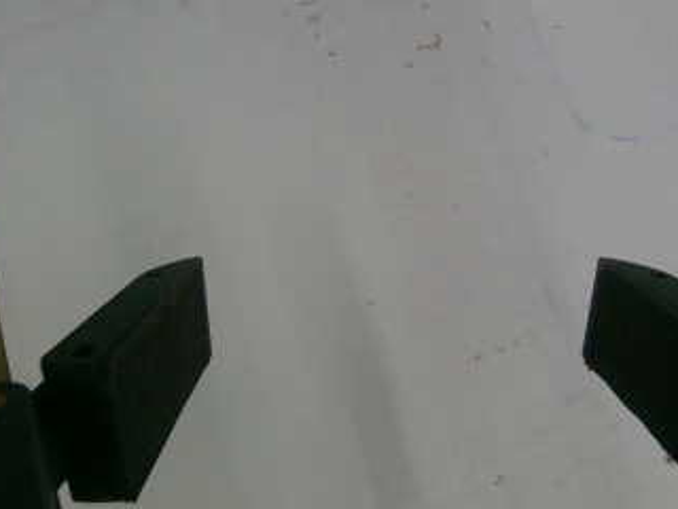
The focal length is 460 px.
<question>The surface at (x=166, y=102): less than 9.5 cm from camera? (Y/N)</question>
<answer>N</answer>
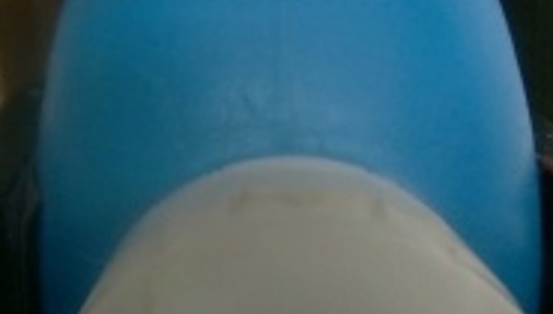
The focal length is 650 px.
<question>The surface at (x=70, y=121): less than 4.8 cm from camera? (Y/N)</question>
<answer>N</answer>
